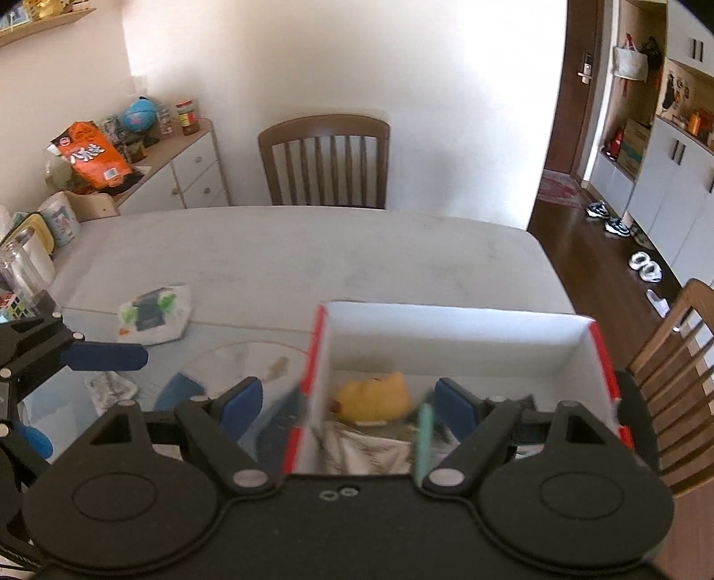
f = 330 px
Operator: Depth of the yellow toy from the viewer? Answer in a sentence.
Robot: The yellow toy sits about 29.7 cm away.
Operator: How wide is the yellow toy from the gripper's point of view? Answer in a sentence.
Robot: My estimate is 4.4 cm.
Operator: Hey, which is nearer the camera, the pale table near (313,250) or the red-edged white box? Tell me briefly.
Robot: Looks like the red-edged white box.
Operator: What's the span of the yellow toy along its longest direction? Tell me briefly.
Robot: Roughly 7.3 cm at its longest.
